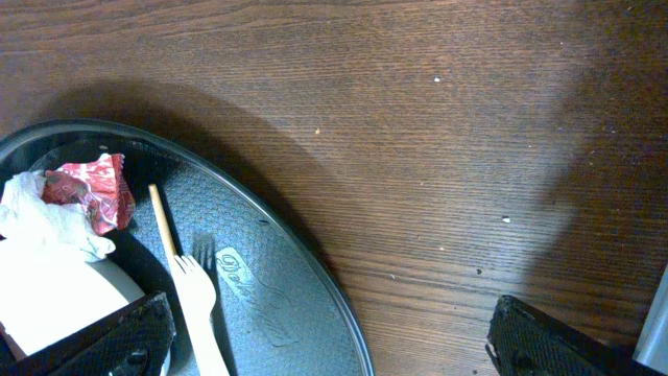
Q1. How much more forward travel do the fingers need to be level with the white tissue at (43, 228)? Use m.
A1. 0.132

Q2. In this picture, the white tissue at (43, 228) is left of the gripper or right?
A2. left

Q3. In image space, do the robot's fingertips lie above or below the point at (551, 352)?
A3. above

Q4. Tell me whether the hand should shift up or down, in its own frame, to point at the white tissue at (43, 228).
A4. down

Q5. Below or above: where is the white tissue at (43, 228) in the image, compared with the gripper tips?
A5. above

